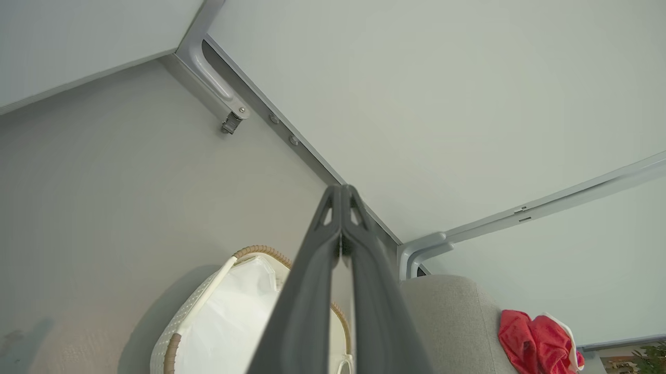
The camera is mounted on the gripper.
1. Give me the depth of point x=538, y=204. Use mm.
763 millimetres
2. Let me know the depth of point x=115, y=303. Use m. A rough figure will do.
0.37 metres
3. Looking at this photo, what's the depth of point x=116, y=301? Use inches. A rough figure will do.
15 inches
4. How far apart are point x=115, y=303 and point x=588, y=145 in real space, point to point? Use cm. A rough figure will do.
105 centimetres
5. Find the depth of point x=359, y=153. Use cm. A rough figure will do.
77 centimetres
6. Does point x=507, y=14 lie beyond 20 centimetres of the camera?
yes
